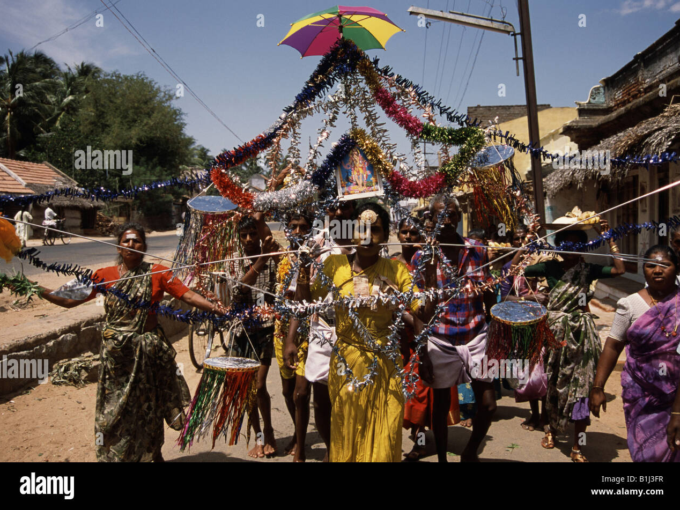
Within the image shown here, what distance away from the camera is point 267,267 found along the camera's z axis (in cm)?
451

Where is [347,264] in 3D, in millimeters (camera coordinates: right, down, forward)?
(45, 60, 3207)

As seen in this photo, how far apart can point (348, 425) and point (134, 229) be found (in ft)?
6.63

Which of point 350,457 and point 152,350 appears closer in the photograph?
point 350,457

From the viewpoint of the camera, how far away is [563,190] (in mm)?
12342

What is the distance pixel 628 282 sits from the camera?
10.8 meters

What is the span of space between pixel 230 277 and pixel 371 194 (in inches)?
46.2

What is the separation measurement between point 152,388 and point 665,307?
3333mm

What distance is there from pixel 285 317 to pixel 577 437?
8.79 feet

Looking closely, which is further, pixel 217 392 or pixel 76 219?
pixel 76 219

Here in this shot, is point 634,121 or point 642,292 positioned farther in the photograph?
point 634,121

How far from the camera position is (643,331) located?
304 centimetres

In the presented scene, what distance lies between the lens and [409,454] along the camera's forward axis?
169 inches

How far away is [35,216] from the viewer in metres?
24.7

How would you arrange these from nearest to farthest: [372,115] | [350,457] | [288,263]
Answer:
[350,457]
[372,115]
[288,263]

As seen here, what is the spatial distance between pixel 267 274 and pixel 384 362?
69.4 inches

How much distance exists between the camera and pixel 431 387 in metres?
3.91

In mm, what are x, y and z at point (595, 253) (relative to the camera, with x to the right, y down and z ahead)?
(1531, -6, 3089)

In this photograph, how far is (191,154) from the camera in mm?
47137

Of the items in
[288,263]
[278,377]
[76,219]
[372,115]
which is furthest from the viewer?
[76,219]

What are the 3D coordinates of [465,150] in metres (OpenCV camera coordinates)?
(0.85, -0.71, 3.48)

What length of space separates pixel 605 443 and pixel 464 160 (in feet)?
9.60

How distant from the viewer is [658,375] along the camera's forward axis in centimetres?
299
